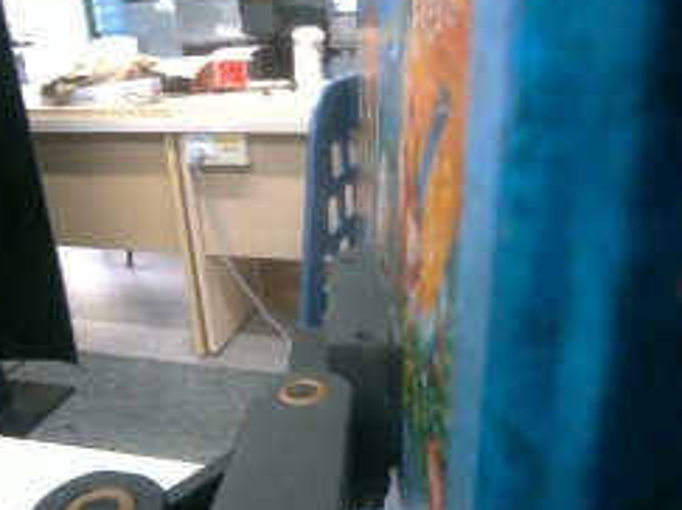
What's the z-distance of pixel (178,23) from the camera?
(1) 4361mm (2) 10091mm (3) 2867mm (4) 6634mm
(1)
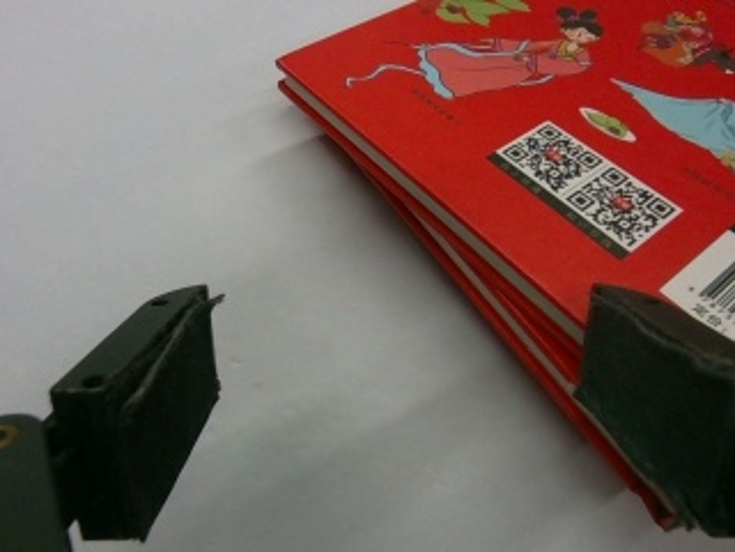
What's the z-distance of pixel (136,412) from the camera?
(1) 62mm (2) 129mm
(1)
